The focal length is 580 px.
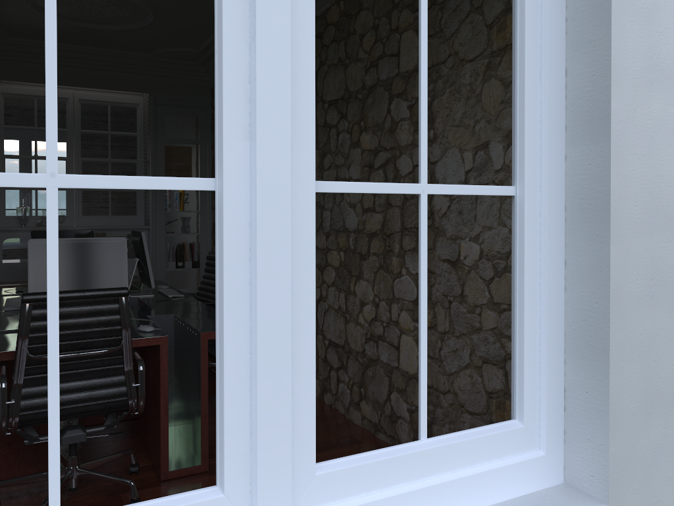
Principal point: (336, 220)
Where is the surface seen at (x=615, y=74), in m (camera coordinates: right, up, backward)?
(0.82, 0.43, -1.72)

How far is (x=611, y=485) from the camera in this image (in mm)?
1728

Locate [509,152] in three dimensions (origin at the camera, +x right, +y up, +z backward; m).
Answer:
(0.75, 0.29, -2.52)

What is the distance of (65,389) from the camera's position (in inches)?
101

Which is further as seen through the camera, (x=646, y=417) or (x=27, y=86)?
(x=27, y=86)

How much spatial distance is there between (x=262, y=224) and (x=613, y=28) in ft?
4.19

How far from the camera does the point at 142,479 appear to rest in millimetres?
2953

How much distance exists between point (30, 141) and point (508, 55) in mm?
5419

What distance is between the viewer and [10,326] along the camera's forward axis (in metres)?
3.18

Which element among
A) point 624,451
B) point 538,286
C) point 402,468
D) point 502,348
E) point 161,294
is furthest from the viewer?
point 161,294

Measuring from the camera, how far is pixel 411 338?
10.4ft

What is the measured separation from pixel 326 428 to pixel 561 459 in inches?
94.9

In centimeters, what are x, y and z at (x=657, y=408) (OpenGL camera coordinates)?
(100, -59, -182)

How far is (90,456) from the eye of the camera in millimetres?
3232

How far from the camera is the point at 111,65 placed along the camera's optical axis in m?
6.14

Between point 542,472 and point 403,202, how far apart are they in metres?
2.00

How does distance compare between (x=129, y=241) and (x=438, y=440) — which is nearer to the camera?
(x=438, y=440)

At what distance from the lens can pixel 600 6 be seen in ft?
4.39

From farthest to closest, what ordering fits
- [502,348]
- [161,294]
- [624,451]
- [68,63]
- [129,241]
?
[129,241] > [68,63] > [161,294] > [502,348] > [624,451]

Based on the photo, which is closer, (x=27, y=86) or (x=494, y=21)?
(x=494, y=21)

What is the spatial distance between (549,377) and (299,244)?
735 mm

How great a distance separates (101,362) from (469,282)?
1732 mm

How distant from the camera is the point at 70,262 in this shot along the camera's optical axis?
10.1 ft
